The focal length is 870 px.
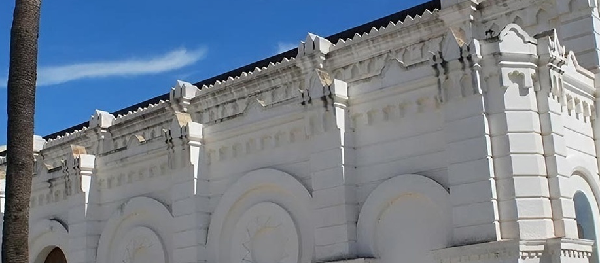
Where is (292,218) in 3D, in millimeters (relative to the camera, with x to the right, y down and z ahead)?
(-150, 1819, 18079)

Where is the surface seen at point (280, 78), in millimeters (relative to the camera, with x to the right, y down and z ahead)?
(-562, -1527, 24739)

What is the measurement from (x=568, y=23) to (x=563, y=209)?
612cm

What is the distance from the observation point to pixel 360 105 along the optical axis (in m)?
17.4

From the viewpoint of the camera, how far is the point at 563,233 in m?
15.0

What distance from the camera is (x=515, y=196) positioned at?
14.8 metres

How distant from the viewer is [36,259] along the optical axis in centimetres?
2500

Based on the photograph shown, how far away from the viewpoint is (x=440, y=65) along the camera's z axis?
15839 mm

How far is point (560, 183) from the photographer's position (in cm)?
1515

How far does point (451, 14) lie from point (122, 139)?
1238 centimetres

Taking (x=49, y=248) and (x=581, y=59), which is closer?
(x=581, y=59)

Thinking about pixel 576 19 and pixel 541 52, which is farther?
pixel 576 19

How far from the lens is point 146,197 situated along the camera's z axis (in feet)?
70.8

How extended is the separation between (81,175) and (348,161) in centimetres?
900

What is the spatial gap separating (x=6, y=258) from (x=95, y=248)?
22.3 feet

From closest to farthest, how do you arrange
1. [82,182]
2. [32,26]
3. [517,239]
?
[517,239] < [32,26] < [82,182]

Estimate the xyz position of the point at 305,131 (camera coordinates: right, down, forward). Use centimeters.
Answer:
(12, 1, 1791)

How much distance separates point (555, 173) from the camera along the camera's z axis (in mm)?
15173

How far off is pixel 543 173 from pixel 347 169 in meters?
3.86

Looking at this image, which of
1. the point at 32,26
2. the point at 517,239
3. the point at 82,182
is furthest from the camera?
the point at 82,182

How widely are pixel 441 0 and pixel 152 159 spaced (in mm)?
8265

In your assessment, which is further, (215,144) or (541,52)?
(215,144)

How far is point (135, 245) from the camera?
858 inches
